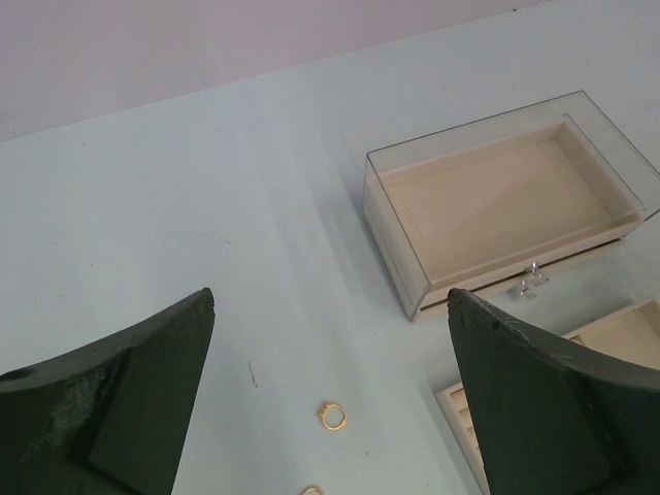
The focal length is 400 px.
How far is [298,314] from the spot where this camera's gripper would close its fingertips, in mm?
260

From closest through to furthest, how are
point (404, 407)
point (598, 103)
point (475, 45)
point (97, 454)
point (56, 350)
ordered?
point (97, 454) < point (404, 407) < point (56, 350) < point (598, 103) < point (475, 45)

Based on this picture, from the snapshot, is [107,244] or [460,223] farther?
[107,244]

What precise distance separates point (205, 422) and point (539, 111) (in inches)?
17.26

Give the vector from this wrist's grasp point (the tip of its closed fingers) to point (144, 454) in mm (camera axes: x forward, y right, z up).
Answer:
(-54, -43, -31)

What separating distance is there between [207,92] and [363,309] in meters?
0.361

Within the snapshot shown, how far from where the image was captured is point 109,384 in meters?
0.081

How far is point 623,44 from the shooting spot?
57.3cm

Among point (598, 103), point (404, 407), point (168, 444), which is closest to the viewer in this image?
point (168, 444)

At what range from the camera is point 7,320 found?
0.401 m

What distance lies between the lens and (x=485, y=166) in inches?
16.78

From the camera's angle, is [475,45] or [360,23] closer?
[360,23]

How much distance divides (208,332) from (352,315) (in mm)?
268

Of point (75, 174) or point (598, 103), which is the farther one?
point (598, 103)

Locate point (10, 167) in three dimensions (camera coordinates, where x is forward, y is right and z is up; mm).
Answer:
(483, -391, 101)

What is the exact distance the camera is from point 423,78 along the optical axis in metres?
0.546

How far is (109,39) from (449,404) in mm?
515

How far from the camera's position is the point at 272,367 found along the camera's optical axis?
38.0 cm

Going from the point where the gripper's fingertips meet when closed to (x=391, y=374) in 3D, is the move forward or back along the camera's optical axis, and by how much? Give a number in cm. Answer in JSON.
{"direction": "forward", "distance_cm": 22.7}

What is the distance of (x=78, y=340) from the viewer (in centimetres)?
39.2

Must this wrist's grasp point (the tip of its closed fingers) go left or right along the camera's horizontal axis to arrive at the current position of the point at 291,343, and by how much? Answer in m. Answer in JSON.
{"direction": "left", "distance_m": 0.039}

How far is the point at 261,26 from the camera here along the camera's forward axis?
488 millimetres

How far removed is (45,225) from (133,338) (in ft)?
1.474

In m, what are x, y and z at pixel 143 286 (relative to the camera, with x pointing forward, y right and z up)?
(0.417, -0.197, -0.037)

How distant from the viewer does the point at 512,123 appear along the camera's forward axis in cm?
40.3

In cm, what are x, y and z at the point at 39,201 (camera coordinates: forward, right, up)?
(46.2, -34.1, 5.7)

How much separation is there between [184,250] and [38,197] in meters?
0.194
